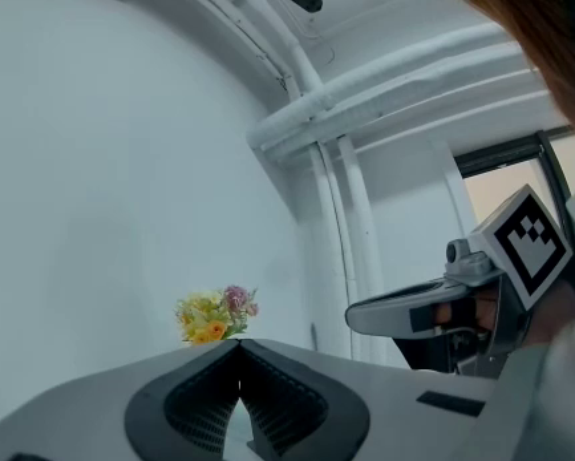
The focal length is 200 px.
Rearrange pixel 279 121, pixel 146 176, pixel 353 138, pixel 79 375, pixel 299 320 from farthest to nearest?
pixel 353 138 → pixel 299 320 → pixel 279 121 → pixel 146 176 → pixel 79 375

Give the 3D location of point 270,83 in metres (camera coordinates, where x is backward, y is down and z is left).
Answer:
(-1.640, -1.360, 0.095)

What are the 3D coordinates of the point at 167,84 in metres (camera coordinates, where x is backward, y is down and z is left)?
(-0.716, -0.709, 0.514)

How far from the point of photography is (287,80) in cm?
139.0

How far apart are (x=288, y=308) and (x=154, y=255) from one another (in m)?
0.860

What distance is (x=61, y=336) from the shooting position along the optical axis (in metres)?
0.239

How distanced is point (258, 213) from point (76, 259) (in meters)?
0.872

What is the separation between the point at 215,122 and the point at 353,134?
37.52 inches

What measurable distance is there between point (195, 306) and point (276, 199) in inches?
39.62

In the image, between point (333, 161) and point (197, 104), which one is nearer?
point (197, 104)

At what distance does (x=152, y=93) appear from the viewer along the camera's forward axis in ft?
2.065

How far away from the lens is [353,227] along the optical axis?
1.183 metres

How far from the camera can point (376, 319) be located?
5.82 inches

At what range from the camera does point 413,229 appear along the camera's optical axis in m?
1.163

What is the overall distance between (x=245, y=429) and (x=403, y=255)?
1165 mm

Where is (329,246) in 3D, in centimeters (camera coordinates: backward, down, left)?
(-115.9, 8.9, -24.3)

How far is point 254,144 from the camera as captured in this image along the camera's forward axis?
1.203m

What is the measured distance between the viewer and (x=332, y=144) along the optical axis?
1320mm

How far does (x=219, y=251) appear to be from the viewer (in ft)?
2.567

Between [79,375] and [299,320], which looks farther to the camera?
[299,320]

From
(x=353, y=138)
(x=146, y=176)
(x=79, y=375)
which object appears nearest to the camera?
(x=79, y=375)

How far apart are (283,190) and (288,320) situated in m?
0.880

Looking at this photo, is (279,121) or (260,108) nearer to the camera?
(279,121)
